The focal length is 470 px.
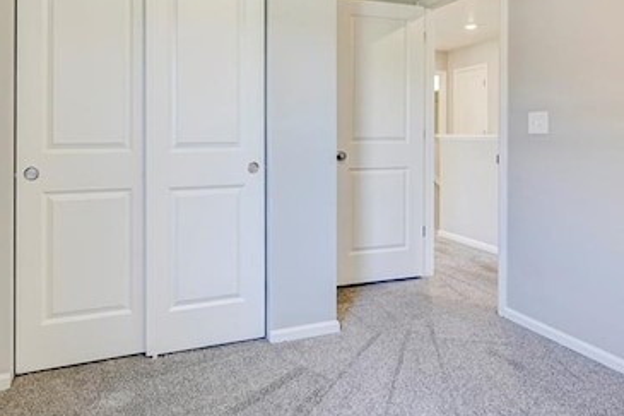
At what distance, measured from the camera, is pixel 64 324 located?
7.26ft

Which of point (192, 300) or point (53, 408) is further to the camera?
point (192, 300)

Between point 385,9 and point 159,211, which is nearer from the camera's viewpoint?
point 159,211

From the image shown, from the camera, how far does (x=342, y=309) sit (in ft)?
10.2

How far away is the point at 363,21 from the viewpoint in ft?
11.0

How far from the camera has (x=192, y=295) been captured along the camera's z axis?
2.45m

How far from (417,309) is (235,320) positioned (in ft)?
4.03

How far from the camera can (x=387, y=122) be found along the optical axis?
354cm

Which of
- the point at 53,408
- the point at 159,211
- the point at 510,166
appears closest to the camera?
the point at 53,408

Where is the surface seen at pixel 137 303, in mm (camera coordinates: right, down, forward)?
(-882, 467, 2361)

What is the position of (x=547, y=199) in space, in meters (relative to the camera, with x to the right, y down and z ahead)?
(1.30, -0.07, 2.71)

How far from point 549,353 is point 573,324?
214 mm

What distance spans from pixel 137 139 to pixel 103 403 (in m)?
1.16

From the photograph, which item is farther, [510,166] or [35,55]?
[510,166]

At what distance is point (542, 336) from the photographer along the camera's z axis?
2789 mm

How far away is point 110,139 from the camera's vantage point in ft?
7.18

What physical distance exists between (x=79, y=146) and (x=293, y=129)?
108 centimetres

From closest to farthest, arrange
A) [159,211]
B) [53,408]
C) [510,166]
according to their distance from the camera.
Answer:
[53,408], [159,211], [510,166]

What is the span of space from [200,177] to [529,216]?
1899mm

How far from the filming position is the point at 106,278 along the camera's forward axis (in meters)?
2.28

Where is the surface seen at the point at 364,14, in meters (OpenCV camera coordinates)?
(0.38, -1.44, 3.34)

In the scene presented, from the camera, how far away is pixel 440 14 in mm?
4864

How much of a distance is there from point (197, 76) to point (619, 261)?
7.36ft
